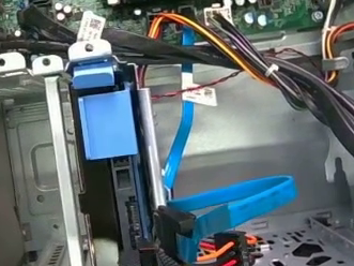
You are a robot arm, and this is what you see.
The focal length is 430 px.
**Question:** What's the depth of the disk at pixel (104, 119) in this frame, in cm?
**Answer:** Somewhere near 17.0 centimeters.

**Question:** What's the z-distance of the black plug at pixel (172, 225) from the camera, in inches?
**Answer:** Estimated at 5.2 inches.

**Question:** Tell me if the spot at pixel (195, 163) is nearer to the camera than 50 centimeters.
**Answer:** Yes

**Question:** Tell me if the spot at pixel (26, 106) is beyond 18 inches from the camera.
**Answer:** No

